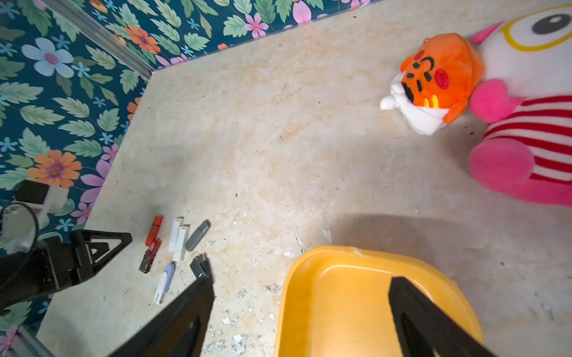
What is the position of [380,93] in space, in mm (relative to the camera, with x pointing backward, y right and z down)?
(-315, 138, -120)

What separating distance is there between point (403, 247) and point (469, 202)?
8.6cm

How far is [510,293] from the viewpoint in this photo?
0.189 meters

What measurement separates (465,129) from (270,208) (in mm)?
282

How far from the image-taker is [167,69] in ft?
2.179

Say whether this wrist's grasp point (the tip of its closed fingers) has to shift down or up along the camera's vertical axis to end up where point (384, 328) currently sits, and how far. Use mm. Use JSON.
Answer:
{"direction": "down", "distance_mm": 102}

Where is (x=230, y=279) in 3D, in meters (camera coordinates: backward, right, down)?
(-0.310, -0.096, 0.151)

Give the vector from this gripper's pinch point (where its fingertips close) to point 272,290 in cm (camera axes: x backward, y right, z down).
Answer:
(-18.4, -2.9, 10.0)

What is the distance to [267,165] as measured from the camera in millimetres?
354

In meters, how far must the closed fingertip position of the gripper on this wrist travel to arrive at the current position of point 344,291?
0.176

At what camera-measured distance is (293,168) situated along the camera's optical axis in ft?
1.090

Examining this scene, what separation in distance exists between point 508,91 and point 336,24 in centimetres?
32.7

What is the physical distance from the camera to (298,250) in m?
0.283

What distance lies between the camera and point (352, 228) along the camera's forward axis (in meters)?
0.264

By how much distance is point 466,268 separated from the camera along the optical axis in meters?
0.207

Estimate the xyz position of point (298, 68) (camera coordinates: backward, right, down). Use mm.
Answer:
(-410, 11, -203)

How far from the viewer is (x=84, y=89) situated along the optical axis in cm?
56.1

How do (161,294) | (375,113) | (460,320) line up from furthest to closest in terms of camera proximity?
(161,294), (375,113), (460,320)

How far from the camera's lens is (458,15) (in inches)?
12.19

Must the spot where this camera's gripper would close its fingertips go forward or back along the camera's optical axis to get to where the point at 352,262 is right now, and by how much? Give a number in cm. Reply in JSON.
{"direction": "forward", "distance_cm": 14.9}

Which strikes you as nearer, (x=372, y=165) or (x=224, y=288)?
(x=372, y=165)

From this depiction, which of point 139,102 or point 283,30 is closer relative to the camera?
point 283,30

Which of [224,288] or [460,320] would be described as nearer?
[460,320]

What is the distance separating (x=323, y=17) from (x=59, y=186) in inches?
31.04

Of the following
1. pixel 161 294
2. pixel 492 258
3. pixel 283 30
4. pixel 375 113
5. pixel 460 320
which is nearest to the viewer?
pixel 460 320

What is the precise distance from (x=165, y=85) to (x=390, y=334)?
0.780 metres

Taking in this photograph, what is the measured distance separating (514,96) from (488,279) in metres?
0.169
